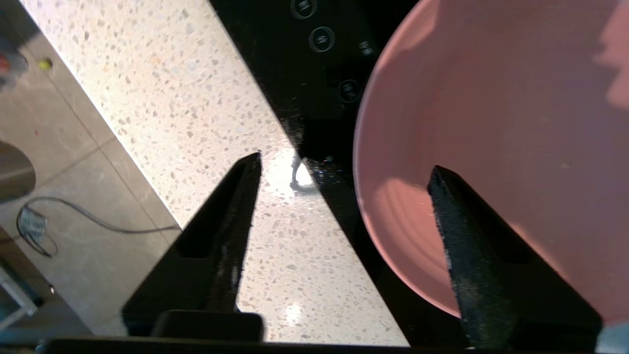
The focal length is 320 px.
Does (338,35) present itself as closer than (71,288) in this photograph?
Yes

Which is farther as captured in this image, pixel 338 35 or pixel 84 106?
pixel 84 106

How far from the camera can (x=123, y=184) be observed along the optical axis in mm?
1113

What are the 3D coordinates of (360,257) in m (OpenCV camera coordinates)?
(0.030, 0.052, 0.213)

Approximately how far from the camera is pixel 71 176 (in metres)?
1.128

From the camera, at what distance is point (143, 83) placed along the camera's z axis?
193 mm

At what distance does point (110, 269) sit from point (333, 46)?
137.7 cm

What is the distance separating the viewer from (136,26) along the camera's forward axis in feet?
0.601

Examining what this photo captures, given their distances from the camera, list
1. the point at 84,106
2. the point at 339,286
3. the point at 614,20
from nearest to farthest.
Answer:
1. the point at 614,20
2. the point at 339,286
3. the point at 84,106

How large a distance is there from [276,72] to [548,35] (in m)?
0.140

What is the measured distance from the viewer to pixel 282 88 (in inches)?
7.18

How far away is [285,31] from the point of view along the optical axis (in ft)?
0.566

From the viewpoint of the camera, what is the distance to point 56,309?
1.301 meters

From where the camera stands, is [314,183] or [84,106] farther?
[84,106]

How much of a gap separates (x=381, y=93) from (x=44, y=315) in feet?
5.693

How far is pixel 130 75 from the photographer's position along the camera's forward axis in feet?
0.632

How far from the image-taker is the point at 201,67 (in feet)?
0.612

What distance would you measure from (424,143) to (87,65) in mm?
206

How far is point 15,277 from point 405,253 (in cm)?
167.8

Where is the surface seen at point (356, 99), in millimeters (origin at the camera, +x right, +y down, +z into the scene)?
(23, -45, 180)

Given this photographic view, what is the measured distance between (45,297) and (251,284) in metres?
1.547

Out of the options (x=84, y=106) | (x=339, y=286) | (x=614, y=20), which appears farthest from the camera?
(x=84, y=106)

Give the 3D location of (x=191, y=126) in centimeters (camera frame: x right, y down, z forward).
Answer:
(-7.6, -3.3, 19.8)
